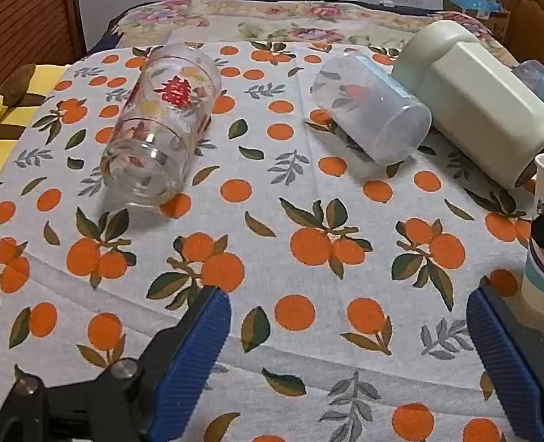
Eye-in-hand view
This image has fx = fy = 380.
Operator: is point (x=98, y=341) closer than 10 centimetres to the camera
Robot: no
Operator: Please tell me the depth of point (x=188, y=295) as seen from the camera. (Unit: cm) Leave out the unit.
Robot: 19.9
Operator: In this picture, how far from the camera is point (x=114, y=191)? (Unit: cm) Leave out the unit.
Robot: 24.6
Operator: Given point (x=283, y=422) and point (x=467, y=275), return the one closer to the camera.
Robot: point (x=283, y=422)
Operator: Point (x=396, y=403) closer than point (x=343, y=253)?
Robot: yes
